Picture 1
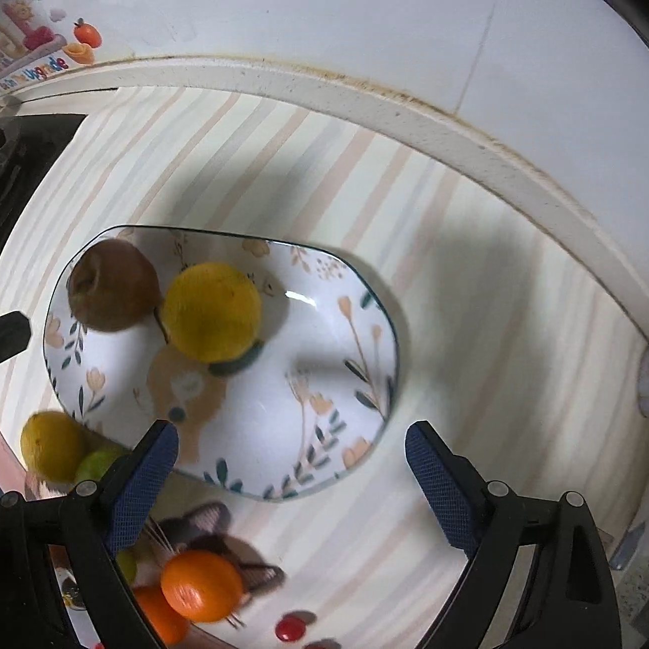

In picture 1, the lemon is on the left.
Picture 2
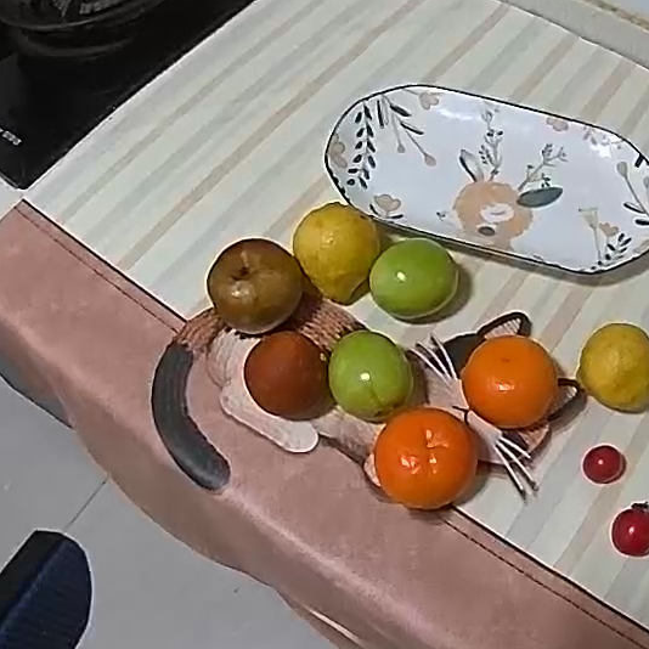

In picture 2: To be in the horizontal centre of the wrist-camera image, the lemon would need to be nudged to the left.
